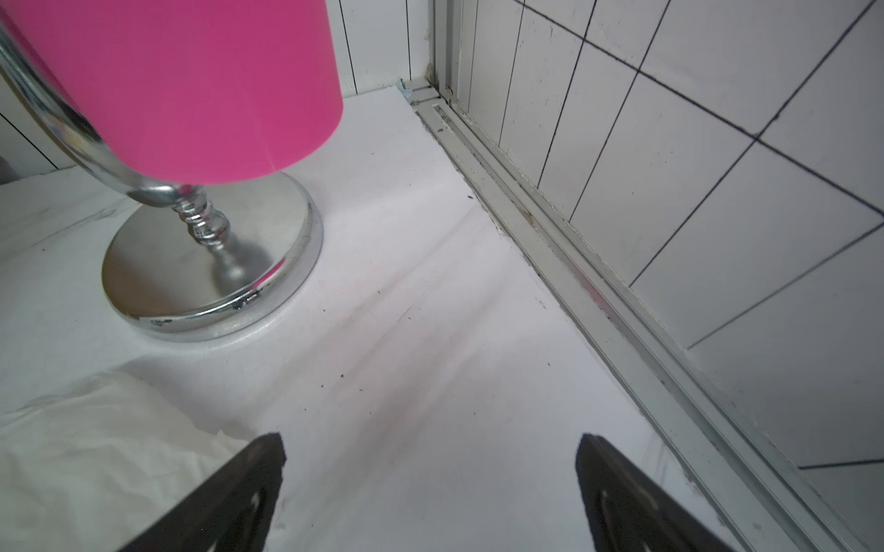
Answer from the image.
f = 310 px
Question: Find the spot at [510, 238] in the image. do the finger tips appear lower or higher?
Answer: Lower

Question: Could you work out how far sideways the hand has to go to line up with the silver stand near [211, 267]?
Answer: Left 15.4 centimetres

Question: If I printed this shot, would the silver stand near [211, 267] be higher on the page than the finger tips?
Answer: Yes

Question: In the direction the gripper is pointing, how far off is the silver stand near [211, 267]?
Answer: 12.9 centimetres

